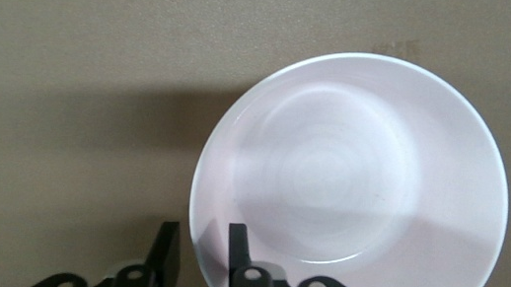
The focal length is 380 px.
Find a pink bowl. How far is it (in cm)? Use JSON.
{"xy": [352, 191], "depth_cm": 18.6}
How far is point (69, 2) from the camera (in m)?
0.181
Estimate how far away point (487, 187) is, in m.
0.146
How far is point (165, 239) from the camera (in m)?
0.145
